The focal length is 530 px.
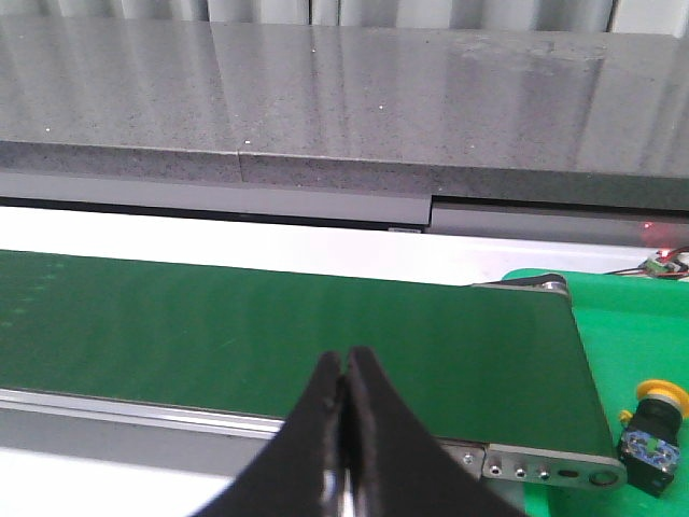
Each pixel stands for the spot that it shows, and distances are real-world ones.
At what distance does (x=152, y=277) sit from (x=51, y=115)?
0.363m

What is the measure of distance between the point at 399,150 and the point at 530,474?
372 millimetres

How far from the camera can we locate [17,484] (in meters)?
0.376

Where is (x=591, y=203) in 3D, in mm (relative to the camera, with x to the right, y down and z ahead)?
(259, -47, 565)

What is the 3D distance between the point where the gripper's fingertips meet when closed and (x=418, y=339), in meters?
0.280

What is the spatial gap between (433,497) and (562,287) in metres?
0.406

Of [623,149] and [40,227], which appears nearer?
[623,149]

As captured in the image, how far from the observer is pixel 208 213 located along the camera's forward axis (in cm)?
65.9

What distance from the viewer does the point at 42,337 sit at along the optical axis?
0.398 m

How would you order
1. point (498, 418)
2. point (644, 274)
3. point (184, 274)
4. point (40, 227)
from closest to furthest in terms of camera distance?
point (498, 418), point (184, 274), point (644, 274), point (40, 227)

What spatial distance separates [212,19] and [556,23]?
2.283ft

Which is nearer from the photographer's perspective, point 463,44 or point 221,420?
point 221,420

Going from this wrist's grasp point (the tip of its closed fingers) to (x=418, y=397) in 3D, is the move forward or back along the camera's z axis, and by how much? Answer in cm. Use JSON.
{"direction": "forward", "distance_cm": 23.1}

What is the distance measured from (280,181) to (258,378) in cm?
29.0

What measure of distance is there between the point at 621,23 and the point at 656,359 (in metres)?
0.786

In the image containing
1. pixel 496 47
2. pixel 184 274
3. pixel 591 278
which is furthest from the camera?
pixel 496 47

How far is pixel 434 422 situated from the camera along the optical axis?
33.2 cm

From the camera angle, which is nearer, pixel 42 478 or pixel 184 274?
pixel 42 478

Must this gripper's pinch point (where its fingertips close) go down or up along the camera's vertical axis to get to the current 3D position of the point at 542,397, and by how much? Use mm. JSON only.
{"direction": "down", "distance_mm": 66}

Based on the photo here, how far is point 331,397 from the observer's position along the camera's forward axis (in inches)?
3.59

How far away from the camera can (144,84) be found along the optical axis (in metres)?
0.776

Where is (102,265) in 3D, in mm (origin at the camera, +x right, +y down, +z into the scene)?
(-218, 16, 470)

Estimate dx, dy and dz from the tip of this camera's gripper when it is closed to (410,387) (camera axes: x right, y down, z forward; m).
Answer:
(0.041, 0.062, 0.238)

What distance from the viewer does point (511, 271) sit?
50.8cm

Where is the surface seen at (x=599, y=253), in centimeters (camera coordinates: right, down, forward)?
(27.5, 0.7, 58.3)

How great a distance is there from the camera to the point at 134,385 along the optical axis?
36.2cm

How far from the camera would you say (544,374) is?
1.189ft
